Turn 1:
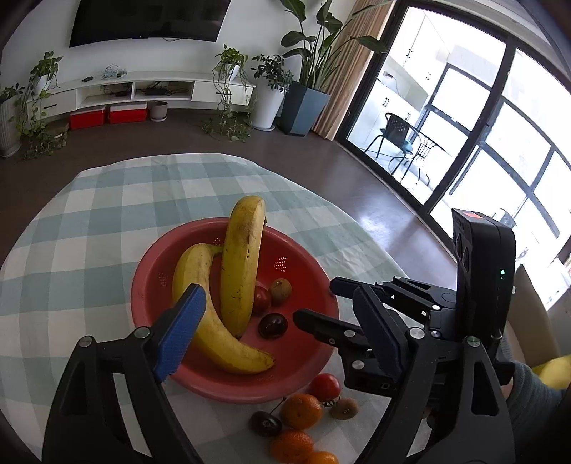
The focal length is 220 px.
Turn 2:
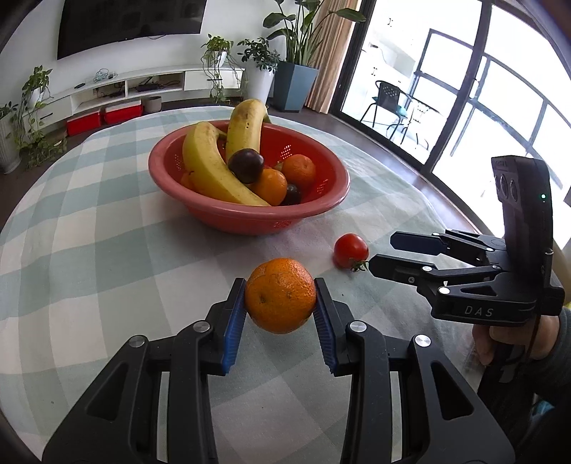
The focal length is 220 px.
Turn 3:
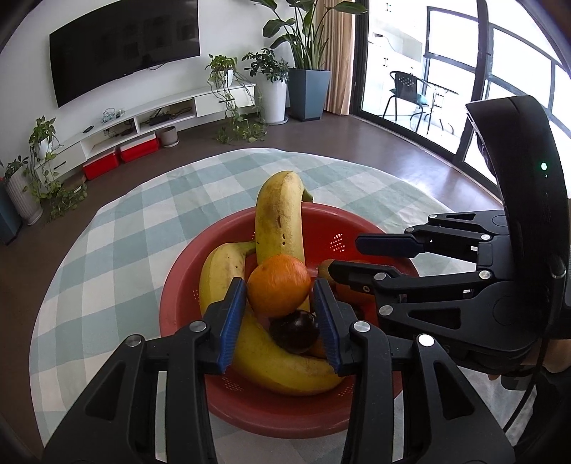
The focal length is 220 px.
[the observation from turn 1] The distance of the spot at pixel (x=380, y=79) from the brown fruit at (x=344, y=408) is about 3.0 m.
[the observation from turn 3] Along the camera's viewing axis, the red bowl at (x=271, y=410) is 0.1 m out.
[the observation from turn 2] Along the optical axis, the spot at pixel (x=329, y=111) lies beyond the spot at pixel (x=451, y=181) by 0.8 m.
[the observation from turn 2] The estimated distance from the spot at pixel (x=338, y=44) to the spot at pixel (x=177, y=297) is 2.7 m.
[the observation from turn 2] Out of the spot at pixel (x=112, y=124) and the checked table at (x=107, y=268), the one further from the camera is the spot at pixel (x=112, y=124).
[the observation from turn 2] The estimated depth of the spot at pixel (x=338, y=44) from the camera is 1.7 m.
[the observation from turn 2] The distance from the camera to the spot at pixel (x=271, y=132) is 0.3 m.
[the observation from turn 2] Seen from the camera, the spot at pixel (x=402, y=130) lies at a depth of 2.3 m.
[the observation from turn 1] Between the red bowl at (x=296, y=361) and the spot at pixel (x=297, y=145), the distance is 2.0 m.
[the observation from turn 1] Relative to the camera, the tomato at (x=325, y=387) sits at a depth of 0.2 m.
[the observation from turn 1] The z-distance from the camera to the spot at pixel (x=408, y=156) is 2.4 m.
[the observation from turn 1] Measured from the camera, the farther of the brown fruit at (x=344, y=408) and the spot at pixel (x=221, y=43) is the spot at pixel (x=221, y=43).
